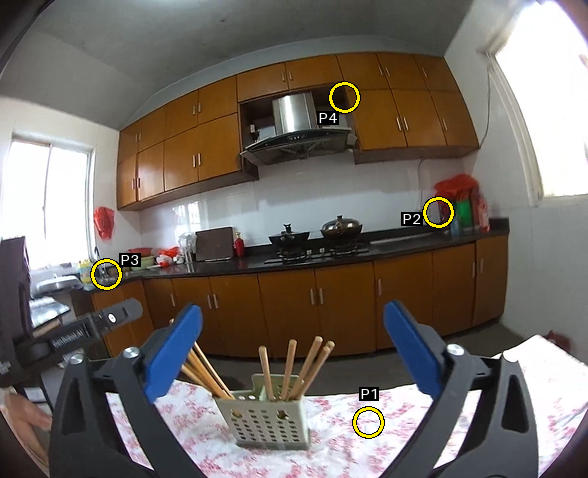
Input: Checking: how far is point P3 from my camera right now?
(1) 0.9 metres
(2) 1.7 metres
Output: (2) 1.7 metres
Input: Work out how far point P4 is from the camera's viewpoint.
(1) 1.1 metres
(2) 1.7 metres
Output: (2) 1.7 metres
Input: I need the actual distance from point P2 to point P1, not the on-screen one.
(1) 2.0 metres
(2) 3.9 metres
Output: (1) 2.0 metres
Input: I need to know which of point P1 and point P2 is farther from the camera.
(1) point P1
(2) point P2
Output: (2) point P2
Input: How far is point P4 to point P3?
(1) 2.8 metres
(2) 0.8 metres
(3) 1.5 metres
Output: (1) 2.8 metres
